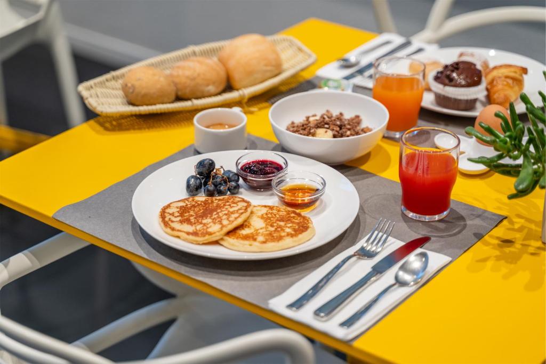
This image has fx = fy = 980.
- I need the actual distance from the white paper napkin seen at x=360, y=299 to the white cereal bowl seen at x=336, y=106, not the on-screen one. (in cm)
- roughly 43.1 cm
- What depth does the camera see the white cereal bowl seen at x=336, y=106 at? (in cm)
- 138.4 cm, roughly.
- Determine whether the knife seen at x=369, y=277 is located at a distance greater than 48 cm from the camera.
- Yes
- Please tell me the depth of the white paper napkin seen at x=360, y=299 as seen from the camera. (in cm)
- I'd say 101.9 cm.
- Tell me the distance from the viewpoint to the wicker bread basket. (in cm)
- 141.8 cm from the camera.
- What is the direct line distance between the wicker bread basket seen at x=117, y=103 and the knife seen at x=369, y=277? (in cm)
- approx 54.2 cm
